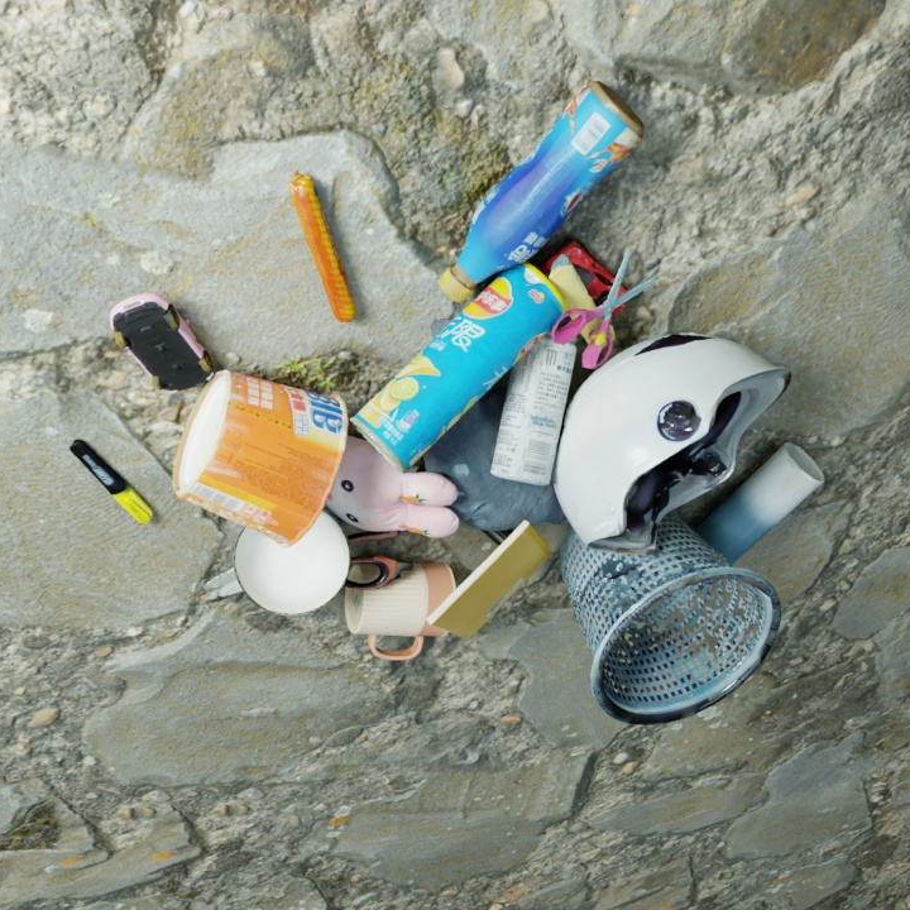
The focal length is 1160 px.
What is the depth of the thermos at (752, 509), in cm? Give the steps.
Edges: (711, 546), (810, 456)
Physical span parallel to the image plane: about 16.2 cm
Span in pixels = sqrt((810 - 711)^2 + (546 - 456)^2) = 134 px
Distance = focal length * physical span / span in pixels = 1160 * 16.2 / 134 = 140.2 cm
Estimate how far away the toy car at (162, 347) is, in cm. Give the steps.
Edges: (123, 299), (201, 384)
Physical span parallel to the image plane: about 9.9 cm
Span in pixels = sqrt((201 - 123)^2 + (384 - 299)^2) = 115 px
Distance = focal length * physical span / span in pixels = 1160 * 9.9 / 115 = 99.9 cm
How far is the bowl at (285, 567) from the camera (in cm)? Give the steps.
Edges: (234, 563), (349, 563)
Physical span parallel to the image plane: about 11.8 cm
Span in pixels = 349 - 234 = 115 px
Distance = focal length * physical span / span in pixels = 1160 * 11.8 / 115 = 119.0 cm
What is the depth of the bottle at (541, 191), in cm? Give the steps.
Edges: (622, 103), (444, 293)
Physical span parallel to the image plane: about 22.2 cm
Span in pixels = sqrt((622 - 444)^2 + (293 - 103)^2) = 260 px
Distance = focal length * physical span / span in pixels = 1160 * 22.2 / 260 = 99.0 cm
